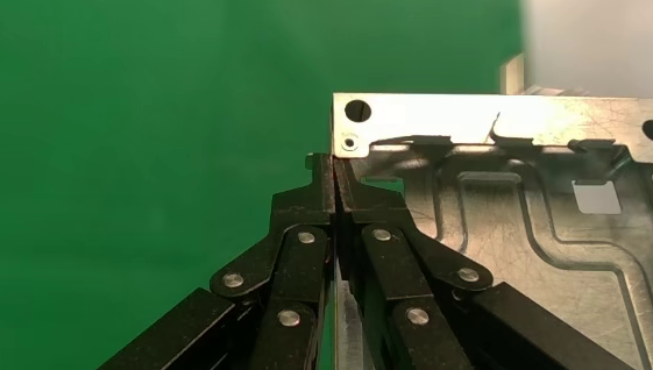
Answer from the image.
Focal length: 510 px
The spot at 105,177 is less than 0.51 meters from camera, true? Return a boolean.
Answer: true
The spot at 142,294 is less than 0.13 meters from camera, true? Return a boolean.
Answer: false
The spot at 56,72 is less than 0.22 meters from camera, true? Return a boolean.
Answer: false
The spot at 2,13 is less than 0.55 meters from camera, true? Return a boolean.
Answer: true
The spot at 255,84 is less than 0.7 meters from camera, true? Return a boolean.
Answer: true
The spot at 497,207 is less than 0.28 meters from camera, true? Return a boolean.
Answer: true
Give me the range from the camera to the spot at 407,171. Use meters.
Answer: 0.176 meters
